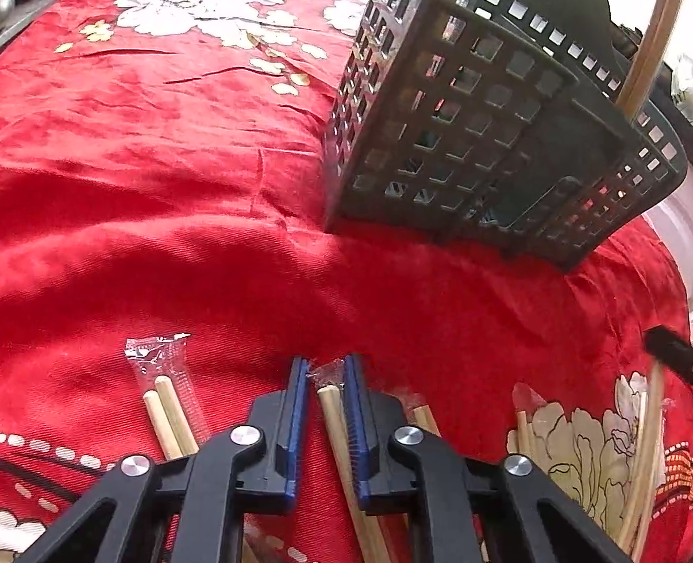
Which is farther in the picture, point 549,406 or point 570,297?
point 570,297

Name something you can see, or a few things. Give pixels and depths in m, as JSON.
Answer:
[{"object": "worktop", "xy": [90, 195], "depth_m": 0.110}, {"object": "pale wrapped wooden chopsticks", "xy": [171, 419], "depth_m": 0.091}, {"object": "dark grey perforated plastic basket", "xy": [482, 138], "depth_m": 0.119}]

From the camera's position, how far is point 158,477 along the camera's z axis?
61 millimetres

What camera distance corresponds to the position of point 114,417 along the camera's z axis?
8.5 centimetres

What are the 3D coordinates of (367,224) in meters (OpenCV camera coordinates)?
(0.009, -0.025, 0.154)

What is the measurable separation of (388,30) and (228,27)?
0.202 meters

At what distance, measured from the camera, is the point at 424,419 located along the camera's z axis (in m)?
0.116

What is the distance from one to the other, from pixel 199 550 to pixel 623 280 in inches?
11.88

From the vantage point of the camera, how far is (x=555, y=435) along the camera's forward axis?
135 millimetres

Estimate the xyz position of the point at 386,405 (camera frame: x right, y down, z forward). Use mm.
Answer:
(11, 34, 93)

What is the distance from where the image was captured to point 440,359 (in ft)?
0.433

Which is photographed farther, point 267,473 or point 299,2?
point 299,2

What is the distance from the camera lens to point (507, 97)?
0.102 meters

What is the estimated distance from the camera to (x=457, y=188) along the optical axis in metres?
0.145

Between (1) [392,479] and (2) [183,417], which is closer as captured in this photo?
(1) [392,479]

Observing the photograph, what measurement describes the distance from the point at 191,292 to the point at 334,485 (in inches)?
3.11

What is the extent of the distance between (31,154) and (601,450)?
0.327m

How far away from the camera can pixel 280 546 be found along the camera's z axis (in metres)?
0.085
